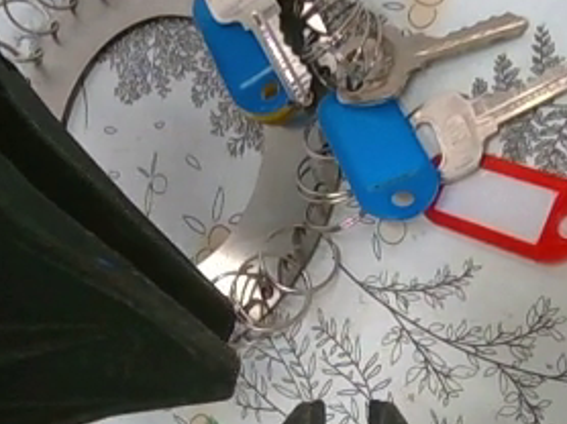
In this picture, the blue tag seen at (239, 58) is positioned, with respect to the red tag seen at (535, 215), to the left.
Vertical direction of the blue tag seen at (239, 58) from the blue-headed key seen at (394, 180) in the frame: up
To place the blue tag seen at (239, 58) at the blue-headed key, the robot would have to move it horizontally to the right in the image.
For the blue tag seen at (239, 58) versus the red tag seen at (535, 215) in the camera frame, the vertical direction is up.
